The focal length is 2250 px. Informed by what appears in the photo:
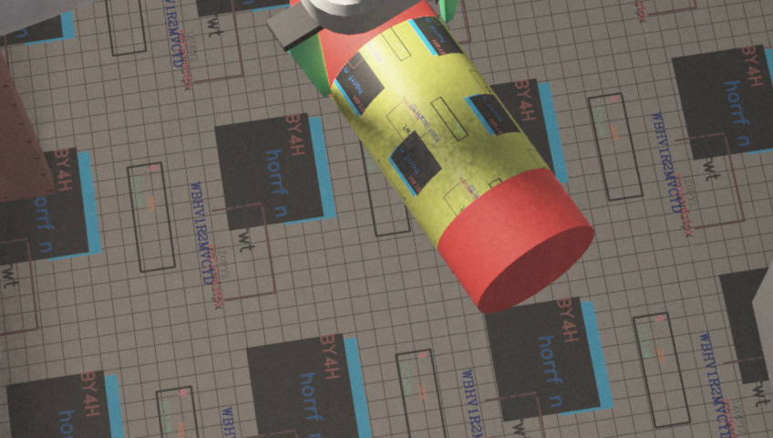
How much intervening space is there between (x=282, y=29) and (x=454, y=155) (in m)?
0.118

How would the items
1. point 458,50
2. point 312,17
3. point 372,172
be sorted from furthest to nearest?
point 372,172
point 458,50
point 312,17

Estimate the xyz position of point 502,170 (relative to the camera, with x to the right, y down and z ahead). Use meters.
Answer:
(0.062, -0.026, 1.198)

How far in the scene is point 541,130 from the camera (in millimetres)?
2402

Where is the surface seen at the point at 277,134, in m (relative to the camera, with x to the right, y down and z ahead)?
(-0.116, -0.090, 2.402)

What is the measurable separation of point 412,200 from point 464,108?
58 millimetres

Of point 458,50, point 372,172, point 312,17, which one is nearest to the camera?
point 312,17

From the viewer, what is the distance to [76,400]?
2306 mm

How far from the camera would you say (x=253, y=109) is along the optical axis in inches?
94.94

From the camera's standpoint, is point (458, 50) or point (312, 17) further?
point (458, 50)

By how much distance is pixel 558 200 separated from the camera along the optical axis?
3.935 feet

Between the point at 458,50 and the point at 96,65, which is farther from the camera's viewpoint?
the point at 96,65

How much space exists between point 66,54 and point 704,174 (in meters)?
0.697

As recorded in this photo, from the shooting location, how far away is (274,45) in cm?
243.6

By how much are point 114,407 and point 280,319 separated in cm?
19.3

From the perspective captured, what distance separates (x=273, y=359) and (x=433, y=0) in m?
0.439

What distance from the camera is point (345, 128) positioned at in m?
2.404

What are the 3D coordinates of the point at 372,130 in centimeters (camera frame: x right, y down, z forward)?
(-0.8, -4.8, 123.1)

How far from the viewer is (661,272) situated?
7.702ft

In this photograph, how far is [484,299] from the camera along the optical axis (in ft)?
3.957

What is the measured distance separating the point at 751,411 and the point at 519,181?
116.2 centimetres

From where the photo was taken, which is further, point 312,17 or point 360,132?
point 360,132

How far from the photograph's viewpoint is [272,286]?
7.693ft
